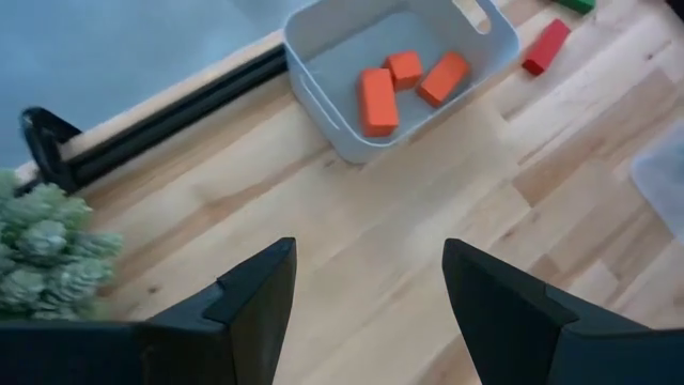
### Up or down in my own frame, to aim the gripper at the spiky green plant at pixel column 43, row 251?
down

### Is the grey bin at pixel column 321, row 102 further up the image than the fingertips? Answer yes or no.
yes

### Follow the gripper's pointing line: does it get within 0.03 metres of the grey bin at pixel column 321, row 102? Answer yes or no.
no

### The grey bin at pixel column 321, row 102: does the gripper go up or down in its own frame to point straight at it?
up

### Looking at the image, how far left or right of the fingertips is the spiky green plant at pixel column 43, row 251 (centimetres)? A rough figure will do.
left: 19 centimetres

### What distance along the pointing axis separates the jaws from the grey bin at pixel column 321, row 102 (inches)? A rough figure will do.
about 8 inches

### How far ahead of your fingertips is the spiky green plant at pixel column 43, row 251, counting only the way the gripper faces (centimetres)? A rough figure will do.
about 8 centimetres

